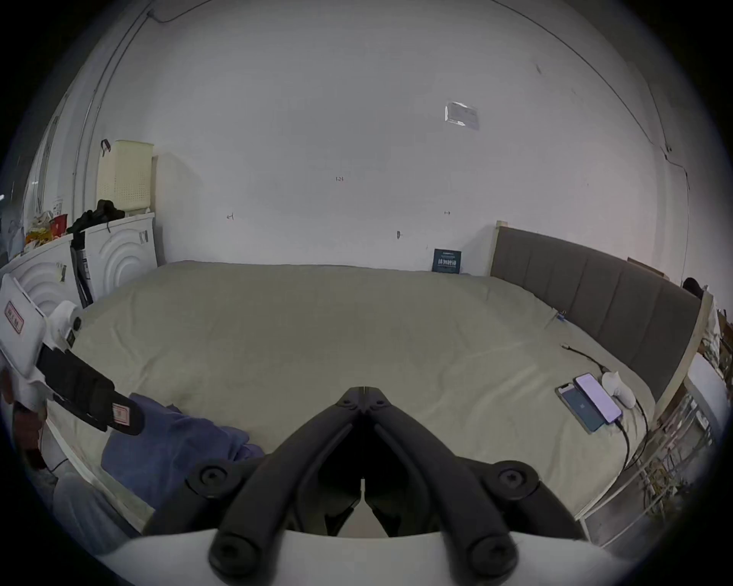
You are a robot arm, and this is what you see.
**Say the depth of point (x=518, y=209).**
about 110.5 centimeters

**What's the length of the vector from point (x=304, y=145) to point (x=297, y=366)?**
about 110.1 centimeters

**Tell me: point (x=470, y=393) or point (x=405, y=108), which is nearer the camera?**
point (x=470, y=393)

**Q: distance between point (x=255, y=383) and point (x=470, y=393)?**
about 38.5 centimeters

**Tell me the distance between point (x=405, y=108) and point (x=361, y=184).**
about 52.2 centimeters

**Please report the distance between the lens and point (x=255, y=383).**
about 32.9 centimeters

**For my depth test, please say which of point (x=304, y=145) and point (x=297, y=366) is the farther object.**
point (x=304, y=145)

**what depth is point (x=361, y=184) at**
about 104.8 centimeters

